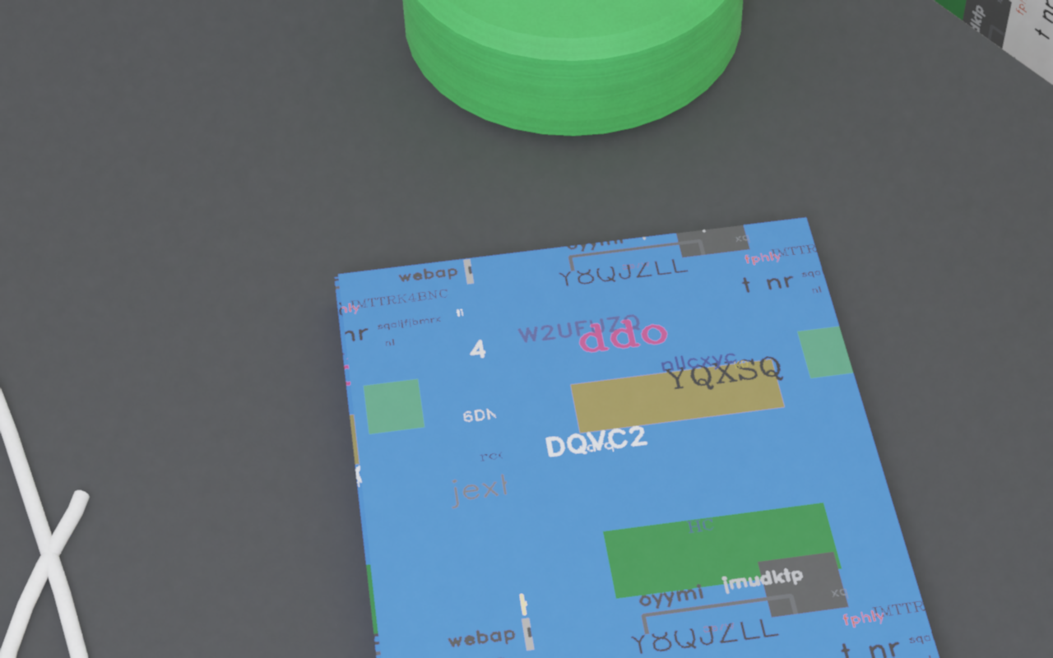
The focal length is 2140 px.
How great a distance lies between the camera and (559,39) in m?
0.542

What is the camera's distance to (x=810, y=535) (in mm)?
474

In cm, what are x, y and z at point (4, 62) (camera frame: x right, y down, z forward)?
(-14.4, -7.4, 59.2)

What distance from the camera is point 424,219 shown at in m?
0.551

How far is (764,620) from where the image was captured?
1.512 ft

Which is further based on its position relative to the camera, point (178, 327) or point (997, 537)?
point (178, 327)

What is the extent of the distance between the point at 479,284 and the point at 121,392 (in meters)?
0.091

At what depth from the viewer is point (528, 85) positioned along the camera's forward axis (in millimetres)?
552

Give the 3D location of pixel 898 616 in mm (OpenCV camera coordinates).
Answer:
(80, 62, 461)

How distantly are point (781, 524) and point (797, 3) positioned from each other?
0.602ft

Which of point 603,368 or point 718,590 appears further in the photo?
point 603,368

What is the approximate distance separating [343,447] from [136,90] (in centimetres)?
13.7

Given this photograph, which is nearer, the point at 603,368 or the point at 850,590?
the point at 850,590

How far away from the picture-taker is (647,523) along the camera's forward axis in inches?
18.80

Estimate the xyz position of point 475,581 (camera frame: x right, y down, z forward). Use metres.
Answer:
(-0.011, 0.055, 0.469)

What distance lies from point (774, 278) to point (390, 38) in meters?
0.140

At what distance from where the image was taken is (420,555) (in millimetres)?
473

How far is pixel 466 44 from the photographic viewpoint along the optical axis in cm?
55.1

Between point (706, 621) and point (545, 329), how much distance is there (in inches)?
3.49

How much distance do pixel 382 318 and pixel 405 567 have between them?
0.235ft

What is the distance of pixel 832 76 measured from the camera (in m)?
0.581
